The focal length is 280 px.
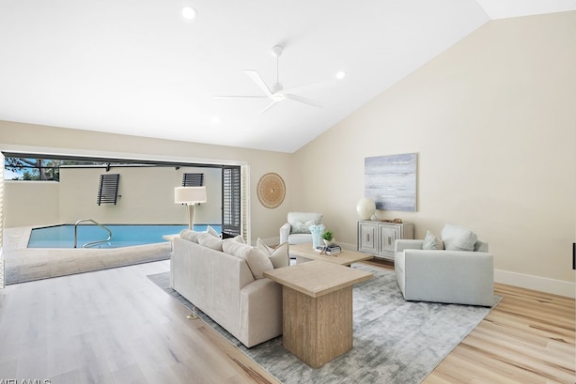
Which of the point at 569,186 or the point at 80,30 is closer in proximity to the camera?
the point at 80,30

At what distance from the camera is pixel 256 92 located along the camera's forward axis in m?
4.35

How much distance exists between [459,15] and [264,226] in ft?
17.3

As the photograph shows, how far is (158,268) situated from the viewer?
4877mm

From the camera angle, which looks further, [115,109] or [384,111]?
[384,111]

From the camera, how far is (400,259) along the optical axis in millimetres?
3723

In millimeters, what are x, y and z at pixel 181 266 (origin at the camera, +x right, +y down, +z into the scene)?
(-1332, 933, 3528)

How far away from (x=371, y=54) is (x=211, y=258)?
363cm

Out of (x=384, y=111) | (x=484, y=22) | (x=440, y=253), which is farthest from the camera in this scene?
(x=384, y=111)

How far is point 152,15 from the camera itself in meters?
2.75

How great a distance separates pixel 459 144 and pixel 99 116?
18.2ft

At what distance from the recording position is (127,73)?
345 centimetres

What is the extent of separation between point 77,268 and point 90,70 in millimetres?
3434

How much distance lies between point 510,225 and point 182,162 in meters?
5.73

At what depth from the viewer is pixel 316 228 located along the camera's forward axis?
455 centimetres

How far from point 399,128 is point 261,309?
4.23 m

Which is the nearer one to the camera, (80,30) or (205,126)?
(80,30)

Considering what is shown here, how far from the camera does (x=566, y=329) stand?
276cm

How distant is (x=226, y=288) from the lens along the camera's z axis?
8.67 ft

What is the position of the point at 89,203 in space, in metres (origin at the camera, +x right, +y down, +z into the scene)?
(-7.14, 0.41, 10.15)

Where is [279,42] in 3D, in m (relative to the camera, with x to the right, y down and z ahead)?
(-0.11, -1.83, 3.49)

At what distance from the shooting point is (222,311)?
2719mm

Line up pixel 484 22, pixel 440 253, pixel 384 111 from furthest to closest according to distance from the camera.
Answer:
1. pixel 384 111
2. pixel 484 22
3. pixel 440 253
